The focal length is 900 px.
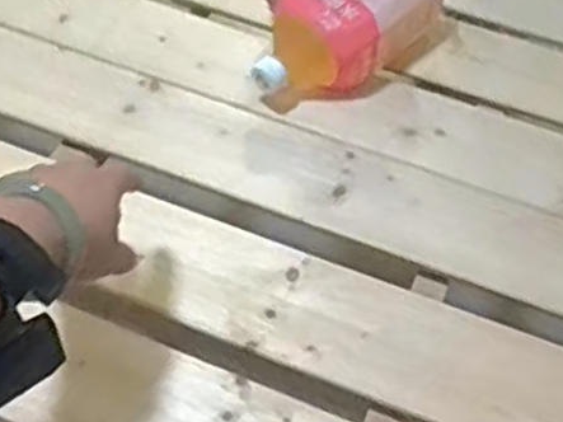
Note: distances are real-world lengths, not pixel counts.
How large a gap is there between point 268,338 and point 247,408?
0.056 m

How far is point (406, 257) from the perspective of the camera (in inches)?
28.68

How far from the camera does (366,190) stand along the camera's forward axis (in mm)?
751

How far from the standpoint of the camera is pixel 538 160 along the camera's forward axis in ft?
2.557

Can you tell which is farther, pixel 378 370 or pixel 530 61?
pixel 530 61

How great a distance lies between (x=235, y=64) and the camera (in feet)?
2.736

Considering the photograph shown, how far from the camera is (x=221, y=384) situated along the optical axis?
63.6cm

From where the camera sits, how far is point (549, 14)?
3.038 feet

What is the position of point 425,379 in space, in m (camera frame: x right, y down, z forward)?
(0.102, 0.120, 0.644)

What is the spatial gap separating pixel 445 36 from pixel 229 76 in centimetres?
21.5

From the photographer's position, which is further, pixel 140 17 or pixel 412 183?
pixel 140 17

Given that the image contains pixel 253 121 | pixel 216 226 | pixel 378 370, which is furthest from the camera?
pixel 253 121

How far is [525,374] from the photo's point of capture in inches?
25.46

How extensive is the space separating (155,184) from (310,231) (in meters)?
0.132

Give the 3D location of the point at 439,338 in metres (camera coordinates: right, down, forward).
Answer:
(0.116, 0.094, 0.664)

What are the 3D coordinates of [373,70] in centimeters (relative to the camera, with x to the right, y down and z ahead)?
(8.2, -12.6, 80.4)

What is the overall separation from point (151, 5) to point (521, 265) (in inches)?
17.00

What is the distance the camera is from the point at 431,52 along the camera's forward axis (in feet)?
2.777

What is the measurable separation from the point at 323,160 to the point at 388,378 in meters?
0.208

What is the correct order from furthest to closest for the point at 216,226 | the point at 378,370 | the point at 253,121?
1. the point at 253,121
2. the point at 216,226
3. the point at 378,370

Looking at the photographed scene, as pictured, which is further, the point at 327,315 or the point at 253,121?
the point at 253,121

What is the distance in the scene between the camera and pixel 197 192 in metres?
0.739

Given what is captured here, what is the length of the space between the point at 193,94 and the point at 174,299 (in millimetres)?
218
